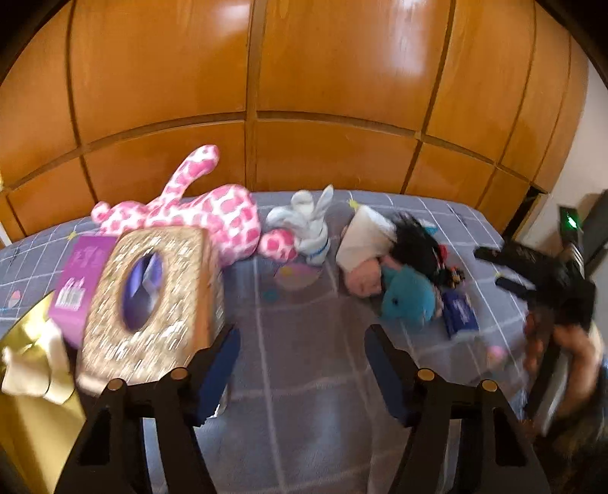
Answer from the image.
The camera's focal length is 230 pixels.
What is the depth value of the gold patterned tissue box near (151, 304) in m?
0.149
Tell me the distance from the viewpoint to the pink spotted plush giraffe near (213, 216). I need it in m.
0.230
Measure the straight-line distance from the teal plush toy near (409, 300) to the gold patterned tissue box near (151, 304). I need it in m.
0.262
Camera-to-teal plush toy near (409, 300) range in m?
0.253
Can you estimate how far the wooden wardrobe near (304, 76) is from the pale grey plush rabbit near (307, 224) in m?
0.285
Which is at less depth: the point at (303, 395) or the pale grey plush rabbit near (307, 224)?
point at (303, 395)
